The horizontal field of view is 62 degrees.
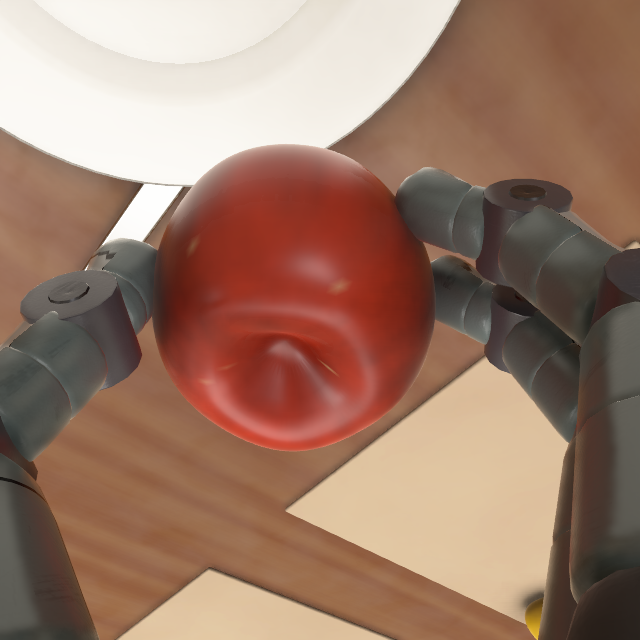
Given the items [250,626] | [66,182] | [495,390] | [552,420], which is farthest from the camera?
[250,626]

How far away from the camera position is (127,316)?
0.109 meters

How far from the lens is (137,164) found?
248mm

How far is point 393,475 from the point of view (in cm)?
41.2

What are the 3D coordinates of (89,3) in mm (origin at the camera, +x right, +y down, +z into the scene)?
(-97, -133, 222)

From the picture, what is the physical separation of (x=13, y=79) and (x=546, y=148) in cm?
25.1

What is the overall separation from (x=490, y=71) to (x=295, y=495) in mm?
330

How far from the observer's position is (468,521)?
17.76 inches

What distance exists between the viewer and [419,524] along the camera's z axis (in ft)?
1.480

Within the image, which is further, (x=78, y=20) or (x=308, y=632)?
(x=308, y=632)

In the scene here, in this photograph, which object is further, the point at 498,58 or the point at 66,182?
the point at 66,182

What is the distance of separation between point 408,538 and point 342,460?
118 millimetres

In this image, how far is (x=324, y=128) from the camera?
24.2 centimetres

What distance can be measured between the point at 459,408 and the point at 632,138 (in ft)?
0.639

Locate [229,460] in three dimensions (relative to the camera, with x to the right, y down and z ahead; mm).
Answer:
(-68, 106, 401)

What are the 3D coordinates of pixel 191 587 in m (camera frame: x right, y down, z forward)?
(-0.120, 0.251, 0.497)

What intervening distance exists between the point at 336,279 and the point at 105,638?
24.37 inches

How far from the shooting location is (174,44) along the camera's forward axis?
0.232 m

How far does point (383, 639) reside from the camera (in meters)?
0.573

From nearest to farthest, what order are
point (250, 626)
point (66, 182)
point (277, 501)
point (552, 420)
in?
point (552, 420)
point (66, 182)
point (277, 501)
point (250, 626)

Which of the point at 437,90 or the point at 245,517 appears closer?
the point at 437,90

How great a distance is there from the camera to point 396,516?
0.443m
